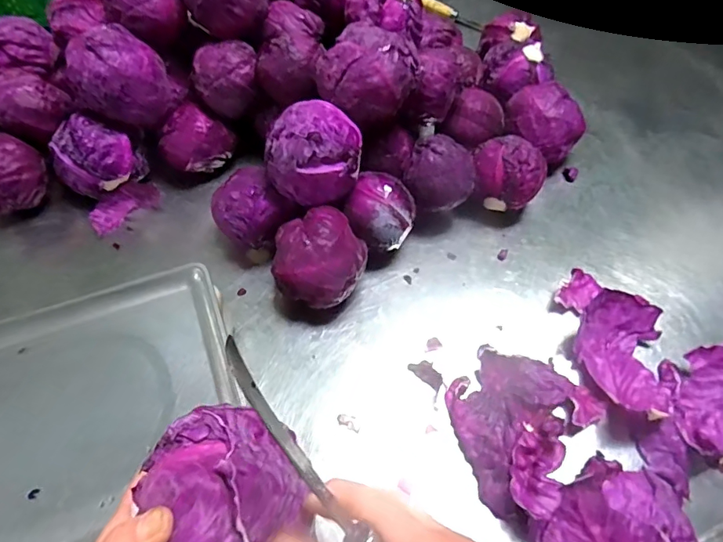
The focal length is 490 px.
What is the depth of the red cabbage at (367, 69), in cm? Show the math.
Edge pixels: (399, 33), (340, 109)
Real span ≈ 11.6 cm
Span in pixels = √((399 − 340)² + (109 − 33)²) = 96 px
Distance from the camera = focal length × real span / span in pixels = 490 × 11.6 / 96 = 59.2 cm
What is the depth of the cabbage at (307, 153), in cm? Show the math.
Edge pixels: (312, 99), (312, 207)
Real span ≈ 12.5 cm
Span in pixels = 207 − 99 = 108 px
Distance from the camera = focal length × real span / span in pixels = 490 × 12.5 / 108 = 56.7 cm
